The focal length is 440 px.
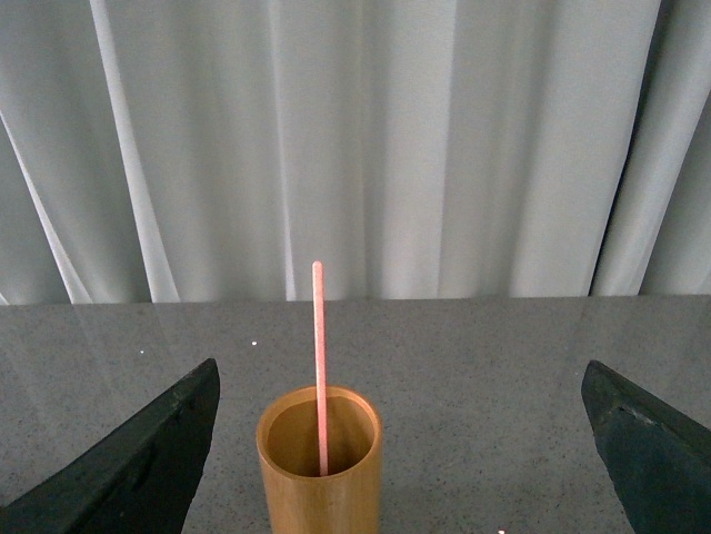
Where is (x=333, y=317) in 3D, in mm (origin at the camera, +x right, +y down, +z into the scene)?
(-31, 63, 622)

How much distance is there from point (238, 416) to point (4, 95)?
0.44m

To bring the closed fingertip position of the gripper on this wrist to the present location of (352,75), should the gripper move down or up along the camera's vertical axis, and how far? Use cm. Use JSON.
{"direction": "up", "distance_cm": 25.4}

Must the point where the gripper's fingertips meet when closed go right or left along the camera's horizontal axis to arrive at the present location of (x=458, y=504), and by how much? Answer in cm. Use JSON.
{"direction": "right", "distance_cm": 8.1}

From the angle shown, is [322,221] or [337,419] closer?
[337,419]

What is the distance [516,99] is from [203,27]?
0.38 m

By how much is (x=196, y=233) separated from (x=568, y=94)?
1.649ft

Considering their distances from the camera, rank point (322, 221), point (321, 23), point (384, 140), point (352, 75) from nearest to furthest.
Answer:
point (321, 23), point (352, 75), point (384, 140), point (322, 221)

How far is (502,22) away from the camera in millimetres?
490

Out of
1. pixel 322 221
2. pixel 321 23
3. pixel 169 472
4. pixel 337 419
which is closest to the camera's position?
pixel 169 472

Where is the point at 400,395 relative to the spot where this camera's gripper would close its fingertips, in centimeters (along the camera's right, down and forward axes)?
(4.2, 11.4, 39.2)

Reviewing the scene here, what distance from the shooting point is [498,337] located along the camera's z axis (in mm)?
579

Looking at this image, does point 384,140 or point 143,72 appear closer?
point 143,72

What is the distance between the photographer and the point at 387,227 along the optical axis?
61.6cm

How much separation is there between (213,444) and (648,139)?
24.35 inches

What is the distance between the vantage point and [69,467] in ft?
0.22

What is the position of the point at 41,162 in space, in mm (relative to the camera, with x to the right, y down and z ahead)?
(-381, -133, 530)

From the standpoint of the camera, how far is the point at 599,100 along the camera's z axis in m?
0.52

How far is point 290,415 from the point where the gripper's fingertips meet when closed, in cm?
23.5

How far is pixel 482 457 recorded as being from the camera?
1.379ft

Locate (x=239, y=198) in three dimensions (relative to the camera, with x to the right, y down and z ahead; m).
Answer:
(-0.162, -0.103, 0.614)

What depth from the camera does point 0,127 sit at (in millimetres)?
542

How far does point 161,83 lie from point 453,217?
0.39 metres

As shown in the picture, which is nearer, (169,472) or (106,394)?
(169,472)

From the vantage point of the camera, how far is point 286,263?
633 mm

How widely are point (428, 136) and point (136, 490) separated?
0.52m

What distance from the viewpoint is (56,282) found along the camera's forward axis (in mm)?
658
